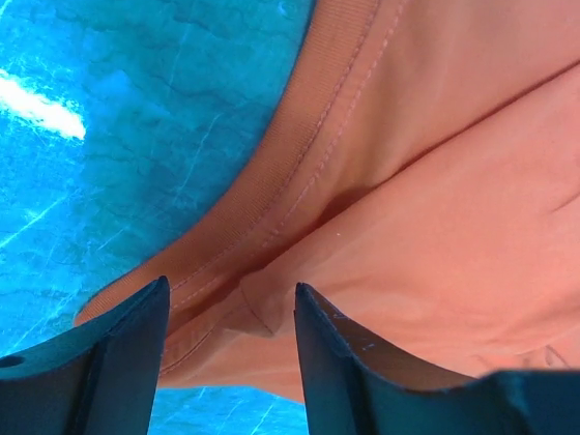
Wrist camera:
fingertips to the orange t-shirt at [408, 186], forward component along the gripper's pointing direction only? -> About 4.3cm.
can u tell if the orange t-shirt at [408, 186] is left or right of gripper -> Right.
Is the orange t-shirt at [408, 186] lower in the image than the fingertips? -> No.
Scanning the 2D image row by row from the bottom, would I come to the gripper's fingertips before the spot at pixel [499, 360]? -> No.
